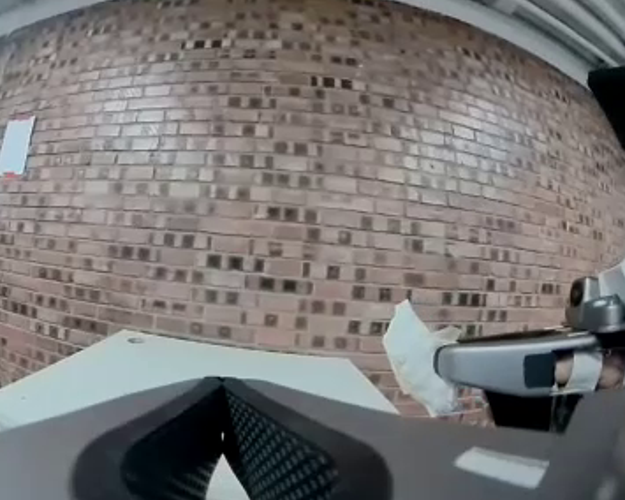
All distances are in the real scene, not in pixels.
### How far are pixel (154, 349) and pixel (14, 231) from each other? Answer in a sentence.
A string stretched from pixel (154, 349) to pixel (14, 231) would measure 864mm.

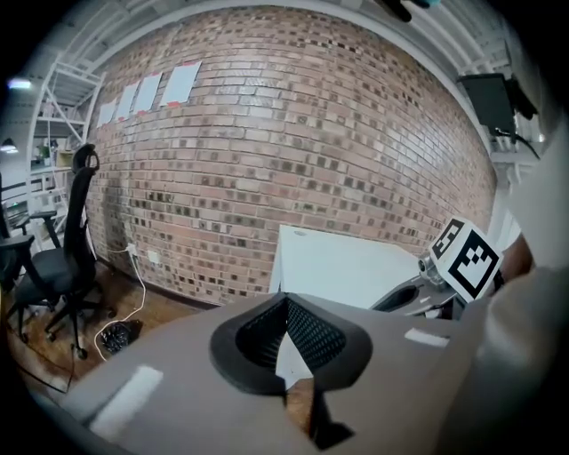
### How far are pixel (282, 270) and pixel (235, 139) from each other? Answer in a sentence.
A string stretched from pixel (282, 270) to pixel (235, 139) would measure 621mm.

